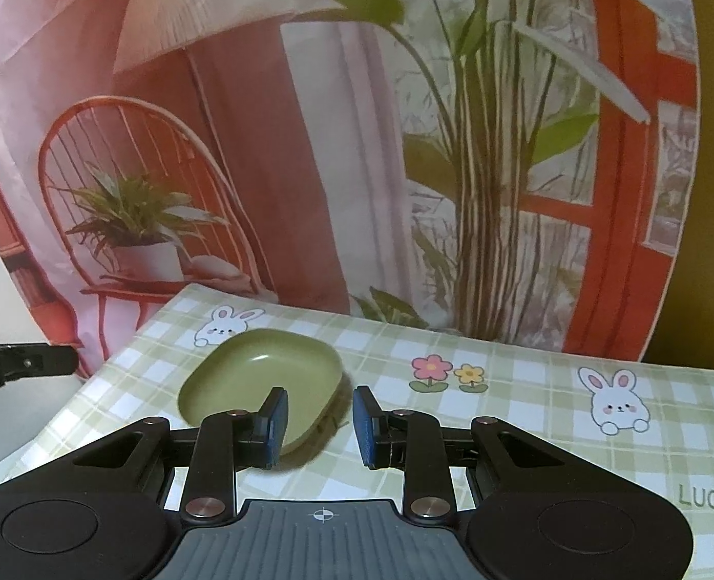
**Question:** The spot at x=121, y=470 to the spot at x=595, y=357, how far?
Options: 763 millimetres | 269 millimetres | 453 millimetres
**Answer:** 453 millimetres

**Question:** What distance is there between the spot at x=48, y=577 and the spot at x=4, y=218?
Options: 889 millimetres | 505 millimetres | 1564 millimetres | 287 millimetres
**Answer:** 889 millimetres

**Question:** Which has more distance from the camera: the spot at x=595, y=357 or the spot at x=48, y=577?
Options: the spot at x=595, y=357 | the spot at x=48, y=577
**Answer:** the spot at x=595, y=357

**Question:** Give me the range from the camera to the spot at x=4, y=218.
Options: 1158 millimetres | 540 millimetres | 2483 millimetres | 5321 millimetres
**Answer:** 540 millimetres

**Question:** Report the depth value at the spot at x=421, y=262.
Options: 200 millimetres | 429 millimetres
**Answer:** 429 millimetres

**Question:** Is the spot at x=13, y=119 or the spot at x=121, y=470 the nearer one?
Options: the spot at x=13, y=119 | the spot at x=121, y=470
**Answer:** the spot at x=121, y=470

